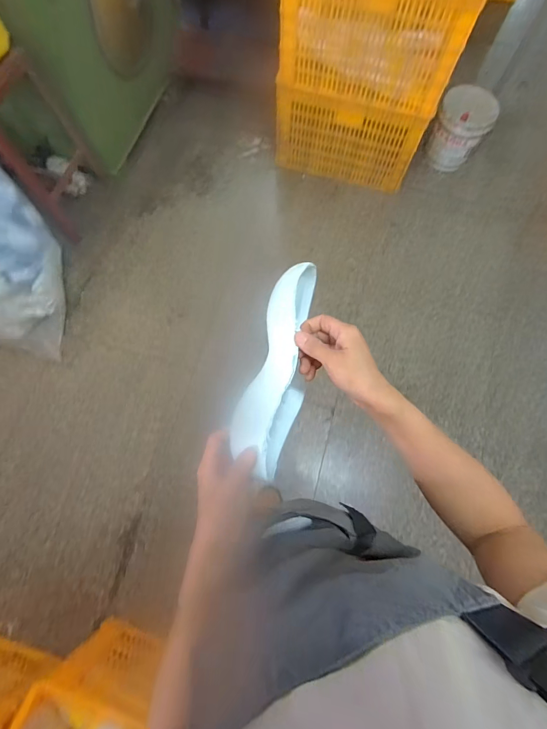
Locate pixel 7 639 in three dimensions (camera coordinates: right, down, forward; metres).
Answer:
(-0.973, 1.004, 1.303)

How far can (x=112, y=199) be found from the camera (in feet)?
5.570

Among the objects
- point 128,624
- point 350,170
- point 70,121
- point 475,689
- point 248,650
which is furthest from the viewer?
point 350,170

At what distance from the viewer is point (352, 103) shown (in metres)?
1.432

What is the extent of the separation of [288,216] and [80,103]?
0.944 meters

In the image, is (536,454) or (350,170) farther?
(350,170)

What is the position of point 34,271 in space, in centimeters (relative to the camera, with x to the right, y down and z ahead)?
(-91.3, -35.7, 136.4)

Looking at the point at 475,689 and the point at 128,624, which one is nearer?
the point at 475,689

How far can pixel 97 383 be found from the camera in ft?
4.817

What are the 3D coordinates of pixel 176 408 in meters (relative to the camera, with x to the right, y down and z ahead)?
(-0.392, 0.176, 1.442)

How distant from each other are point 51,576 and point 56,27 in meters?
1.988

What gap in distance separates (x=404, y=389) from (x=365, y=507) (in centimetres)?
48.2

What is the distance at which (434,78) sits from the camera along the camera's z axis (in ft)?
4.123

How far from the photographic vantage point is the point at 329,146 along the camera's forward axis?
1.629 m

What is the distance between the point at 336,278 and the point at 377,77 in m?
0.740

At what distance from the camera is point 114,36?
141.1 cm

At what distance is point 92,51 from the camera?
4.530 feet

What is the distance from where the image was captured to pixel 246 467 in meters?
0.392

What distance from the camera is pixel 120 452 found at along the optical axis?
139.2 centimetres

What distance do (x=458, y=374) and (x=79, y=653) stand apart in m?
1.577

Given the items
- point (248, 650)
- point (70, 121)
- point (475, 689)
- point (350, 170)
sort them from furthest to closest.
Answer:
point (350, 170)
point (70, 121)
point (248, 650)
point (475, 689)

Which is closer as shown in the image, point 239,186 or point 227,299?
point 227,299

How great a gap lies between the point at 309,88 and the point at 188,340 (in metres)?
1.114
